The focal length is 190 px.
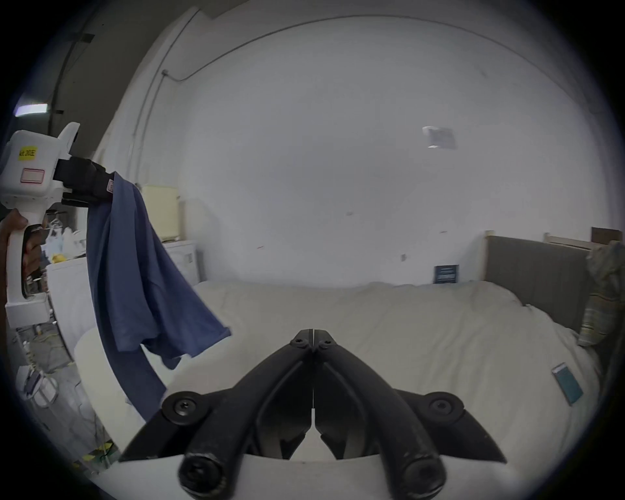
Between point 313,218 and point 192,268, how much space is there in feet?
3.523

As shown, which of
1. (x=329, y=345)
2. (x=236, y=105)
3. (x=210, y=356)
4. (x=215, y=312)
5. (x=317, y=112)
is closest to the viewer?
(x=329, y=345)

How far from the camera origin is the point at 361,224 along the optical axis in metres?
1.127

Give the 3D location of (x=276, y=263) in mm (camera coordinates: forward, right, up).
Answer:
(1315, -258, -98)

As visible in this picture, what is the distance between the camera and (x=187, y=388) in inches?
12.38

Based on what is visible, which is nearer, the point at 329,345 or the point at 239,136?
the point at 329,345

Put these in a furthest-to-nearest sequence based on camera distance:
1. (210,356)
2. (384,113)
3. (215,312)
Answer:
(384,113) → (215,312) → (210,356)

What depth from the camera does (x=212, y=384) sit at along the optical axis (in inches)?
13.78

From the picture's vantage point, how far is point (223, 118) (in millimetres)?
1324

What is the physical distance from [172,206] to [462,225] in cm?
227.3

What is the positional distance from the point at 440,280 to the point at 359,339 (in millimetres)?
835

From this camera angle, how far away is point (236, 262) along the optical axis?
55.72 inches

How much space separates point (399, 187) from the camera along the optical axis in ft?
3.393

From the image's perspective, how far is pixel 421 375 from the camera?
344mm

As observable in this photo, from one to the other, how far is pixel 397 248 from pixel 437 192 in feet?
1.491

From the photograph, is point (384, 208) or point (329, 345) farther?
point (384, 208)

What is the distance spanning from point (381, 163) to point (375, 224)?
397 millimetres

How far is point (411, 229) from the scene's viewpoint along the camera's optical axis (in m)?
1.045

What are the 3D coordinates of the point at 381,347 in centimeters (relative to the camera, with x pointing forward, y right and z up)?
(49.6, 21.4, -30.2)

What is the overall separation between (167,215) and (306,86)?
158.5 cm

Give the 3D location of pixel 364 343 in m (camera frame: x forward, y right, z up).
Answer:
(0.529, 0.167, -0.297)

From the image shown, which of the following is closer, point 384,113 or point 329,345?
point 329,345

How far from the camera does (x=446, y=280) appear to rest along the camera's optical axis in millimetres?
1006
